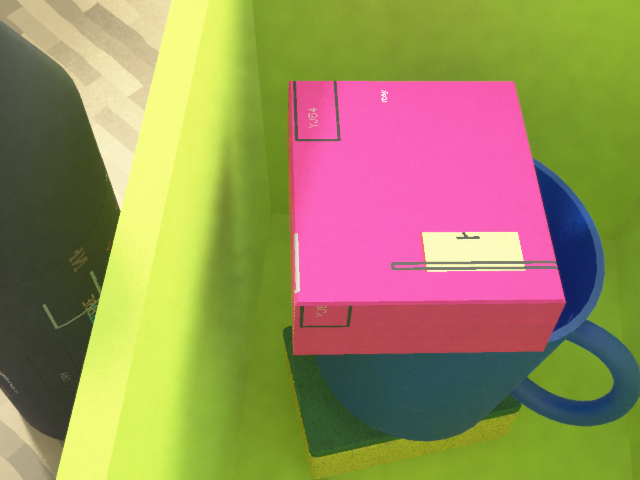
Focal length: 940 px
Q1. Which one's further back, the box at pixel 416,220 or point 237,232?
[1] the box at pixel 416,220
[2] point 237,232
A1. [2] point 237,232

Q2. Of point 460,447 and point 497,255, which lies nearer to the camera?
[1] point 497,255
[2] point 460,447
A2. [1] point 497,255

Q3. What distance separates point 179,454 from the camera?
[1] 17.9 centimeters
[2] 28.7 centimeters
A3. [2] 28.7 centimeters

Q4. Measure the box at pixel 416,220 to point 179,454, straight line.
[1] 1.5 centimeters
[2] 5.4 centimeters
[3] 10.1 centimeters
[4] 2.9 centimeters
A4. [3] 10.1 centimeters

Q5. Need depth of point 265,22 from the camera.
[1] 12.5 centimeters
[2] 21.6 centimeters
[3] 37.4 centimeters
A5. [3] 37.4 centimeters

